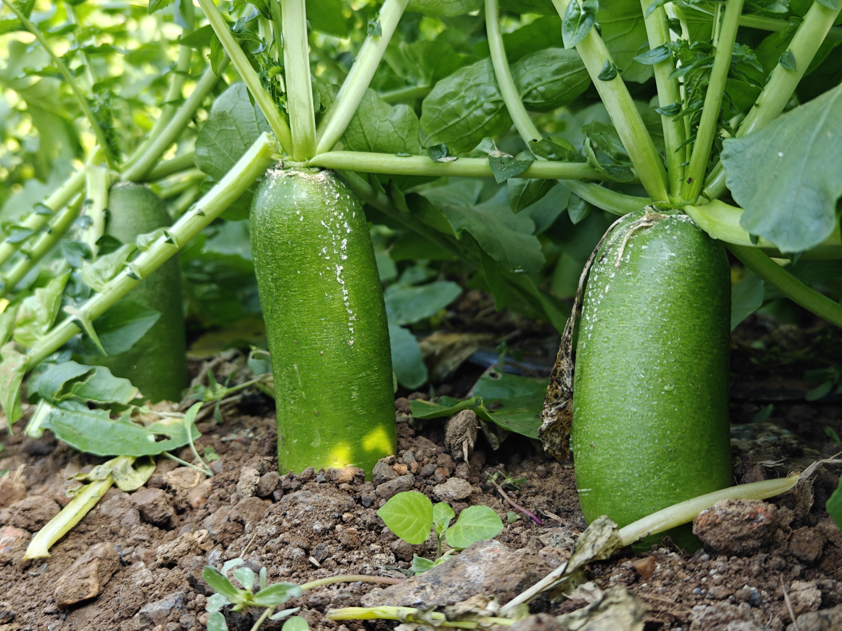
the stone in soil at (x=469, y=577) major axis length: 90 millimeters.
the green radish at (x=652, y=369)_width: 71 millimeters.
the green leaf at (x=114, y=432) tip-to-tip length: 89 millimeters.
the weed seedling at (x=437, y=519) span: 57 millimeters.
